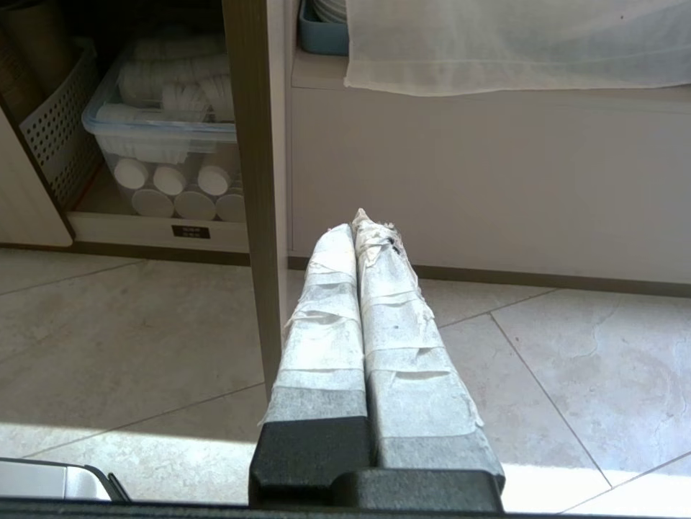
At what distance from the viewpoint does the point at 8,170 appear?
0.729 metres

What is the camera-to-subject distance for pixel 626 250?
0.891 meters

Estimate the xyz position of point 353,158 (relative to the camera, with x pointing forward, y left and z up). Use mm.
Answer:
(739, -10, 159)

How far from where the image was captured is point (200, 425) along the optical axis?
0.731m

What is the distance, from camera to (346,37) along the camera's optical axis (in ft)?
2.041

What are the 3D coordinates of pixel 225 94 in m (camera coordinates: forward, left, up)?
(0.828, 0.219, 0.300)

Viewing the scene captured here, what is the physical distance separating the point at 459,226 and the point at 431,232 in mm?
51

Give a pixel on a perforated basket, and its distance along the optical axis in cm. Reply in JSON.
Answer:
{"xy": [59, 122], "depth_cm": 83.5}

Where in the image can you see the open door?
(257, 194)

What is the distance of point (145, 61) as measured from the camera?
866 millimetres

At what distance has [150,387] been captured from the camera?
76.4cm

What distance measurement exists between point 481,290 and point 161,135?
671 mm

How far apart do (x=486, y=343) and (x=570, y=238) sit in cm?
24.7

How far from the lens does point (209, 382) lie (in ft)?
2.561

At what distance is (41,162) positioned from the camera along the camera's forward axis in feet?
2.620

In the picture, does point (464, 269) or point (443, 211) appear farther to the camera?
point (464, 269)

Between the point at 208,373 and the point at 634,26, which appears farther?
the point at 208,373

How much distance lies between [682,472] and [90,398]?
0.964m

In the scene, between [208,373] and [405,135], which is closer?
[405,135]
